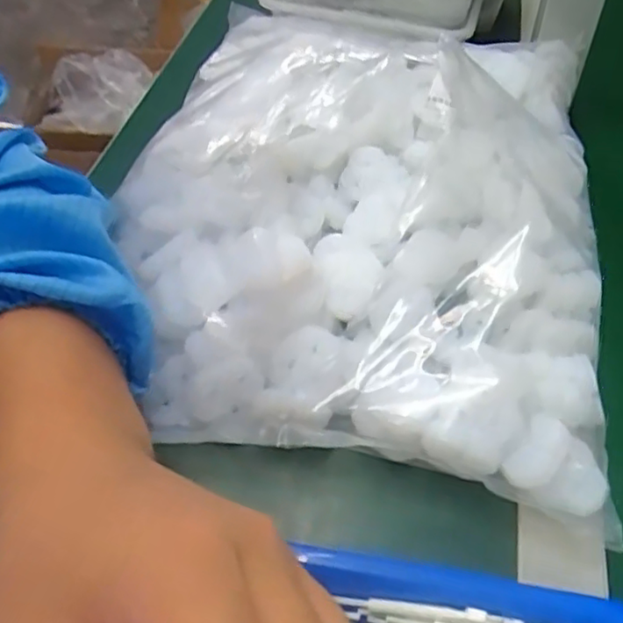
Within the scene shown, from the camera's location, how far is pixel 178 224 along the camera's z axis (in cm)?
36.0

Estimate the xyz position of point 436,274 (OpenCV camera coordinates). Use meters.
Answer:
(0.070, -0.021, 0.348)

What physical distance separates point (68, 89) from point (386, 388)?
68.2 centimetres

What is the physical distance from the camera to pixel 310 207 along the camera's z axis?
1.211ft

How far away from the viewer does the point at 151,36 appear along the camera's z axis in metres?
1.592

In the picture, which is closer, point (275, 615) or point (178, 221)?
point (275, 615)

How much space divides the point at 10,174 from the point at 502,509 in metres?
0.284

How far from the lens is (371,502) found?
31.7cm

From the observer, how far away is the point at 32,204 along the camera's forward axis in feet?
0.950

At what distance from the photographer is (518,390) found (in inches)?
11.30

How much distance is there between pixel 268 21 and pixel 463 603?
379 millimetres

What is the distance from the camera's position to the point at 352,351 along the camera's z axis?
1.057 ft

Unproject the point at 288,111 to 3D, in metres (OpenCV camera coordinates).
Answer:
(-0.014, -0.125, 0.392)

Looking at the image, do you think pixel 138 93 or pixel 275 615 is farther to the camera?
pixel 138 93

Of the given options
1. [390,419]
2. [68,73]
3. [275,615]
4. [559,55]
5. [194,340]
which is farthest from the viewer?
[68,73]

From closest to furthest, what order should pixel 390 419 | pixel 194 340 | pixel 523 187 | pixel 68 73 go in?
pixel 390 419, pixel 194 340, pixel 523 187, pixel 68 73

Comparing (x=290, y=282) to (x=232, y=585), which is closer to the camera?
(x=232, y=585)

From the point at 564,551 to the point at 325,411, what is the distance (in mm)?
125

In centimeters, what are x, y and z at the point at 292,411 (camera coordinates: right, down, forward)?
(-0.8, 4.6, 30.2)

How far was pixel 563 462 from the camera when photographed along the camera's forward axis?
286mm

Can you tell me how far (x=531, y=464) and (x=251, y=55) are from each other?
31.6cm

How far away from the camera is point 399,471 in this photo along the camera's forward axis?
1.023 feet
